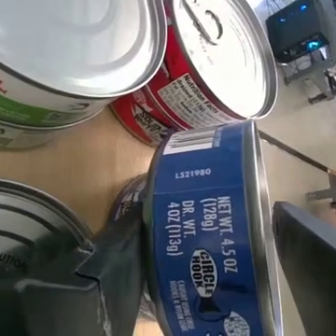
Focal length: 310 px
**Tell me the distance from the viewpoint to the blue-sided tin near (x=206, y=243).
Options: 42 millimetres | 84 millimetres**
84 millimetres

**The blue-sided tin near (x=206, y=243) sideways from the fingers: how far, in mm?**
6 millimetres to the left

**in the cam frame, jaws up or down toward the red tin near (x=215, y=61)
Options: up | down**
up

**What forward advance puts the fingertips level with the red tin near (x=215, y=61)?
Options: 30 millimetres | 62 millimetres**
62 millimetres

